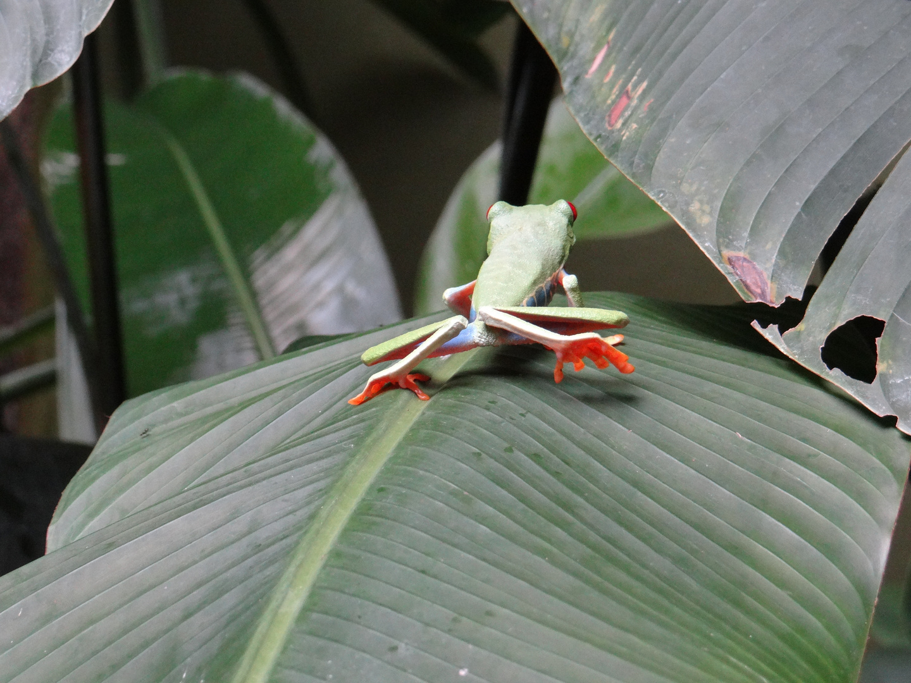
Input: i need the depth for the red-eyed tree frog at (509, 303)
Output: approx. 16.1 centimetres
